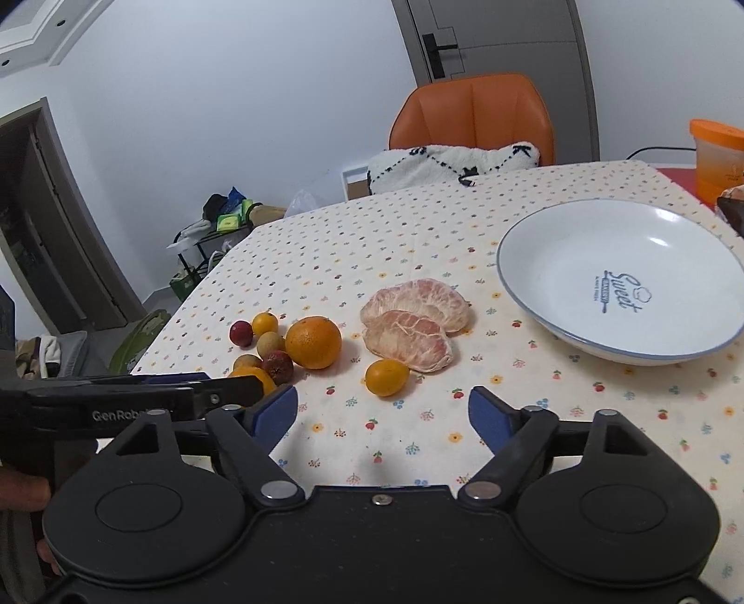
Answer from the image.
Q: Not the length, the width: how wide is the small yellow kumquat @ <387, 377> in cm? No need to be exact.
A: roughly 3 centimeters
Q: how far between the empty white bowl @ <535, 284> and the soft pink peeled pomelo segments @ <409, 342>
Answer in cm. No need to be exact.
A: roughly 11 centimeters
